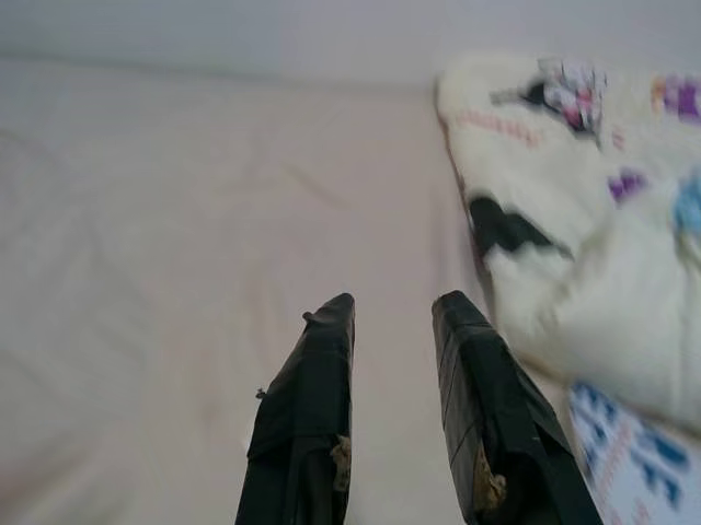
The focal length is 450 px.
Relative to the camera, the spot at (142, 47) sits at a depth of 91.9 centimetres.
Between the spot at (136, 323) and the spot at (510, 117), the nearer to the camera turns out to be the spot at (136, 323).
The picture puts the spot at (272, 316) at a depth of 49.6 centimetres.
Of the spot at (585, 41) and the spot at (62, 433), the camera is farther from the spot at (585, 41).
